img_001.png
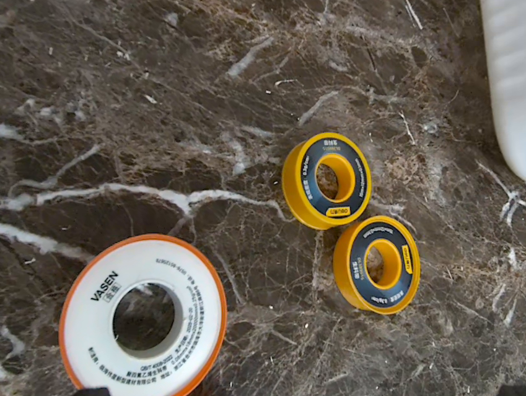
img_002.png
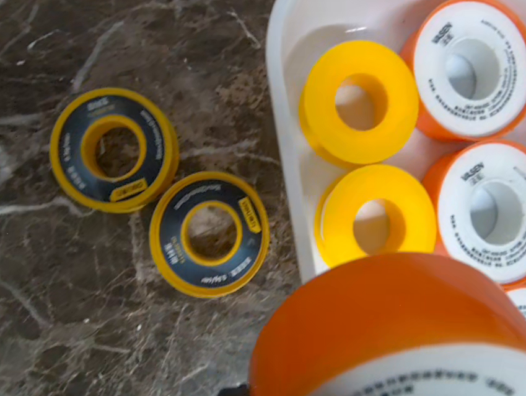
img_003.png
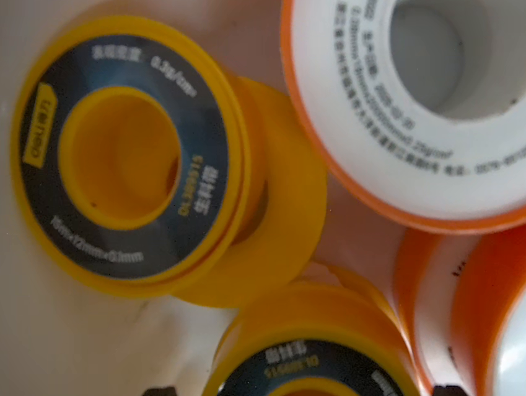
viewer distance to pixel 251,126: 9 cm
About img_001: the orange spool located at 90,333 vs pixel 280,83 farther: Pixel 280,83
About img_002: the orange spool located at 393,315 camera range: 8 cm
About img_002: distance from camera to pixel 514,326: 8 cm
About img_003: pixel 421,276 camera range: 11 cm
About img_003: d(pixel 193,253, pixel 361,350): 4 cm
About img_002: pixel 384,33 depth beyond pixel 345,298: 14 cm
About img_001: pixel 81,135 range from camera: 22 cm
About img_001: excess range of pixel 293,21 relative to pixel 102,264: 8 cm
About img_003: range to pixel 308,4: 7 cm
